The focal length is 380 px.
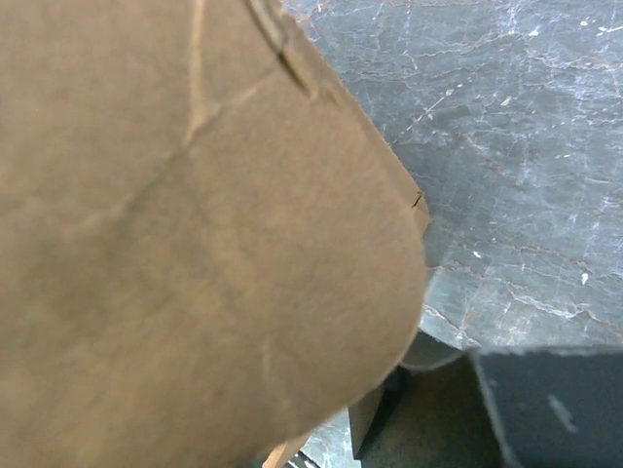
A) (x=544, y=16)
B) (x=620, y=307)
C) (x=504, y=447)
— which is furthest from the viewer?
(x=544, y=16)

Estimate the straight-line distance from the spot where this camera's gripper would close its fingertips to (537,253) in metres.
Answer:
0.16

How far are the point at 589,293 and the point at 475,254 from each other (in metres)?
0.07

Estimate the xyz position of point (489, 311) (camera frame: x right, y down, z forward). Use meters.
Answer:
(0.112, 0.048, 0.239)

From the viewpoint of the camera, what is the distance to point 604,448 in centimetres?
3.0

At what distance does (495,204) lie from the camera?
0.24 meters

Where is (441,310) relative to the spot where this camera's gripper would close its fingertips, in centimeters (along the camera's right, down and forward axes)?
(8.8, 3.3, 10.0)

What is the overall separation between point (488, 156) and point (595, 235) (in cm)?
7.7

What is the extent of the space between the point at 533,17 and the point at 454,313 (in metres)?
0.20

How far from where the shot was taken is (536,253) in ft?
0.76

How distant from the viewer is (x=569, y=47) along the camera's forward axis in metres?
0.23

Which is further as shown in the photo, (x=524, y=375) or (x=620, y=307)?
(x=620, y=307)

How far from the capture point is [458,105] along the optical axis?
25.4 cm

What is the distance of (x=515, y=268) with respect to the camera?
0.23 metres

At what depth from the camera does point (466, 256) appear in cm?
24.6

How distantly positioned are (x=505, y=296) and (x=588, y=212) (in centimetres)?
6.8

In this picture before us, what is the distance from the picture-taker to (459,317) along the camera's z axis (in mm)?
245

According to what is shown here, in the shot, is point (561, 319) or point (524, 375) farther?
point (561, 319)

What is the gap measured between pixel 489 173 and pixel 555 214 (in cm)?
4.6

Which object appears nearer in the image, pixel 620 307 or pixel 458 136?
pixel 620 307

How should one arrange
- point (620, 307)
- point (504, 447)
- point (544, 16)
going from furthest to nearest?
point (544, 16) > point (620, 307) > point (504, 447)

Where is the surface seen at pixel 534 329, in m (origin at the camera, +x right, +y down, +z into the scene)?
(0.136, 0.057, 0.228)

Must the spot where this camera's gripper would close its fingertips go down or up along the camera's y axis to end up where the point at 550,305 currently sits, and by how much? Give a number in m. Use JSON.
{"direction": "down", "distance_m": 0.025}

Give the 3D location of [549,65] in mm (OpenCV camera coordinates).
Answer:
(149, -106, 235)

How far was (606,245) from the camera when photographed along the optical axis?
0.22 metres

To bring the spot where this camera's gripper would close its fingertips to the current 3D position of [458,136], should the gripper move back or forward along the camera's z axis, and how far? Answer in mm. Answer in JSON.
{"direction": "forward", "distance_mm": 103}

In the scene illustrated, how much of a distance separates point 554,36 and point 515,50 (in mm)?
22
